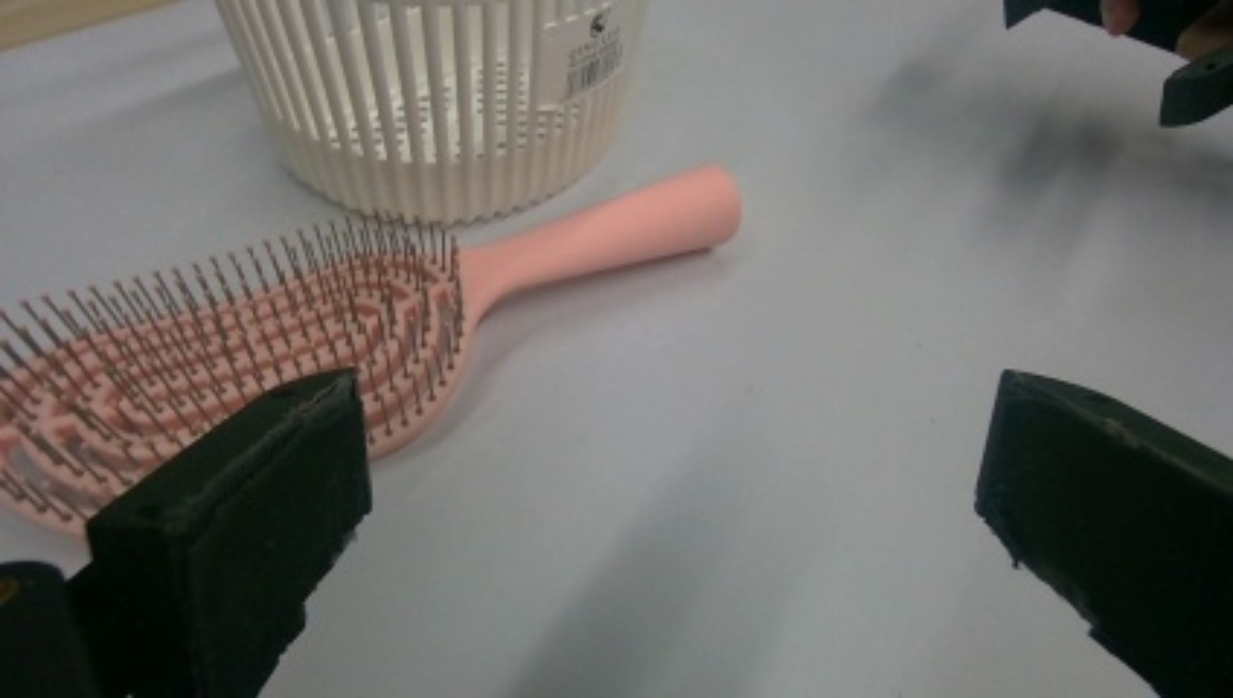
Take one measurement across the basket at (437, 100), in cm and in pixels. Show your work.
True size ~ 12.5 cm
Edges: (263, 111), (617, 111)
Size in the image = 617 - 263 = 354 px
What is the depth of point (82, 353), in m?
0.17
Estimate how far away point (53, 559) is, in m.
0.15
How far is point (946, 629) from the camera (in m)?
0.17
